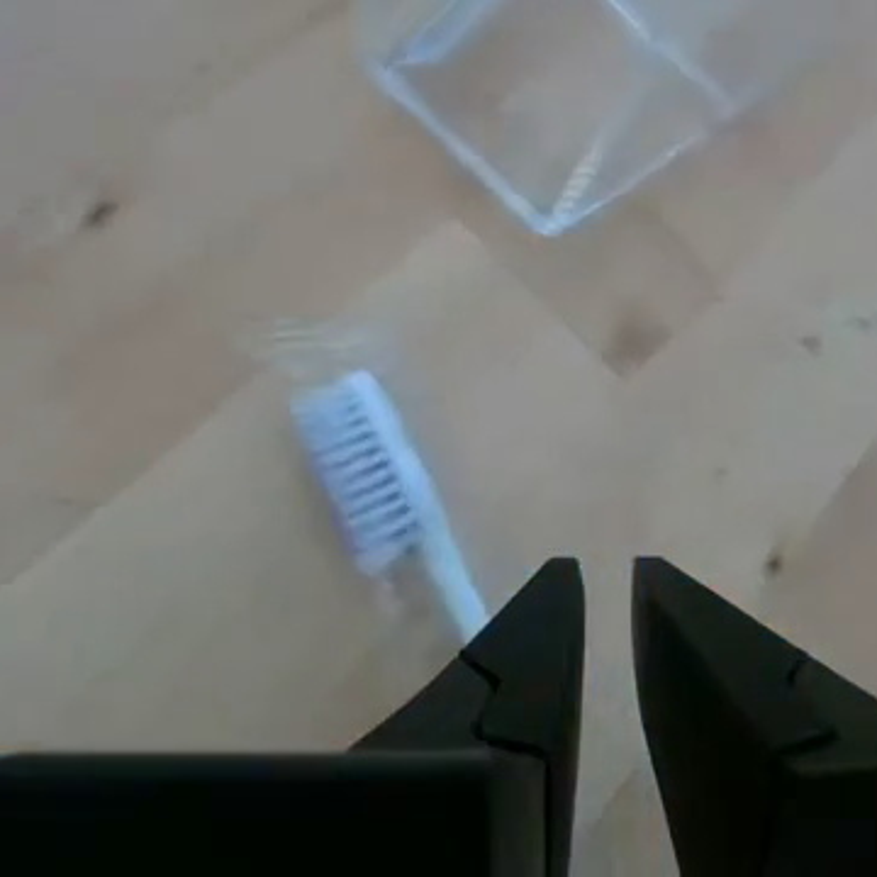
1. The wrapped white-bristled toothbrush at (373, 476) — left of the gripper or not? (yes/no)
yes
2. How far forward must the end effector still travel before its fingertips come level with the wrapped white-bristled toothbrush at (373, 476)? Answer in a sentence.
For the fingertips to be even with the wrapped white-bristled toothbrush at (373, 476), the arm must advance 0.028 metres.
